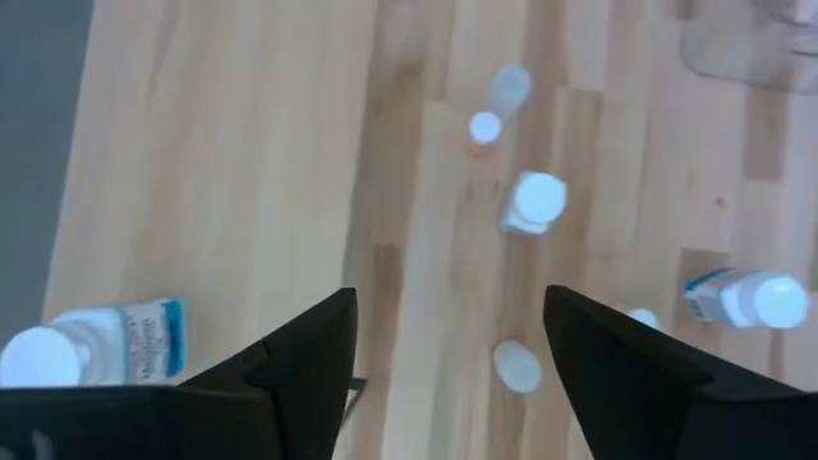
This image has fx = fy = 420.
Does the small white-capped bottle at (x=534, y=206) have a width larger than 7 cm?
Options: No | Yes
No
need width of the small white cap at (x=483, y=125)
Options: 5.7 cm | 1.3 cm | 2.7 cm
2.7 cm
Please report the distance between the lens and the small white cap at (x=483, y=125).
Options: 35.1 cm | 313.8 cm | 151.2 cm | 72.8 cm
35.1 cm
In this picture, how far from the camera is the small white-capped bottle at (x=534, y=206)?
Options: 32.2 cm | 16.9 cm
32.2 cm
